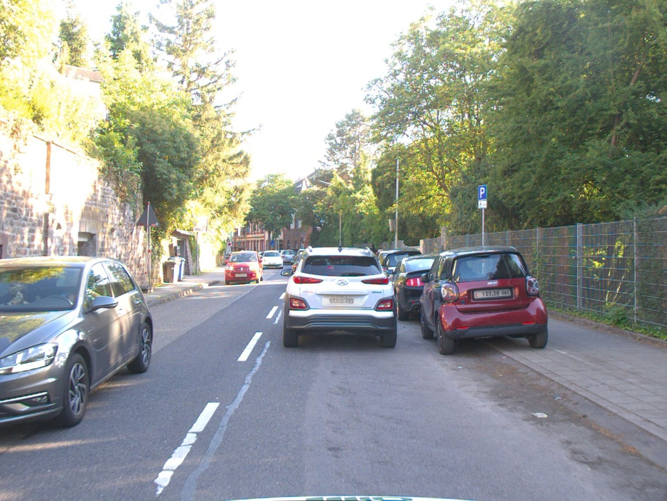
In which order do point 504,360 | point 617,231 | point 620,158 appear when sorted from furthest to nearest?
point 620,158
point 617,231
point 504,360

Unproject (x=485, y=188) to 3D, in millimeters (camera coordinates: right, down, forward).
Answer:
(4535, -1784, 20234)

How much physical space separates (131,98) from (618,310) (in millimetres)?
19970

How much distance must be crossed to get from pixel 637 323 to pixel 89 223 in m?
13.6

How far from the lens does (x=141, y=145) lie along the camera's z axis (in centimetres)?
2520

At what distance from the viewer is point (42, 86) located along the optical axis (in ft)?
54.0

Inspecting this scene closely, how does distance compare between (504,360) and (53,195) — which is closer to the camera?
(504,360)

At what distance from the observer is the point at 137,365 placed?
8336 mm

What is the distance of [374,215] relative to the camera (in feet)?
177

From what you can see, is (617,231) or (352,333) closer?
(352,333)

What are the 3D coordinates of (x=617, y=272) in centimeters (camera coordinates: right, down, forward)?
(517, 39, 1233)

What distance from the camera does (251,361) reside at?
9.21m

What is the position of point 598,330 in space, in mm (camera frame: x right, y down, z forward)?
(4755, 1362, 12181)

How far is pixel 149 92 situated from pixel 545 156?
16.4 meters

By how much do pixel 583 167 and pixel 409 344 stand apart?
20.3ft

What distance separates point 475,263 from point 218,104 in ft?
136

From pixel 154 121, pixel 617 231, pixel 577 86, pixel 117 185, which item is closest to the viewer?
pixel 617 231

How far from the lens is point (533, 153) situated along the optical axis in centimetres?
1924

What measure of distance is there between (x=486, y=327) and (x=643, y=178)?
7039mm

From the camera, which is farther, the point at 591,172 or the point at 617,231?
the point at 591,172

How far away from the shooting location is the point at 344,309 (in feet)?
32.6

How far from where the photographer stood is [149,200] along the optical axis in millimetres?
26606

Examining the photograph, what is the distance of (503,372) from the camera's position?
8.63m
